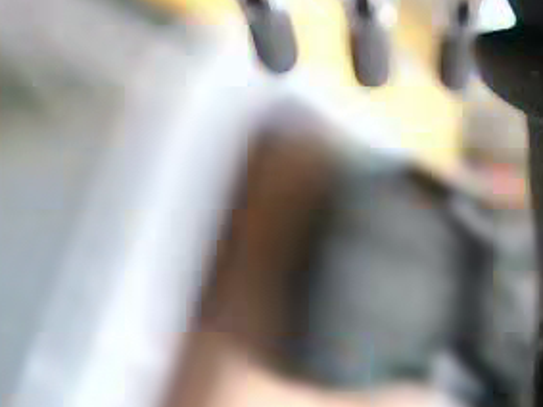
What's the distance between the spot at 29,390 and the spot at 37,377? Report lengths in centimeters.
0.7

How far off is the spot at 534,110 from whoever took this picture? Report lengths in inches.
2.6

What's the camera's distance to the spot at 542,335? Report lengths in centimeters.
8.4

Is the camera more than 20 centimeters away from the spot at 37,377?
Yes

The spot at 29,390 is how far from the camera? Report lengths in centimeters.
28.7

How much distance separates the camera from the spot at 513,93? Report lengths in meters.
0.068

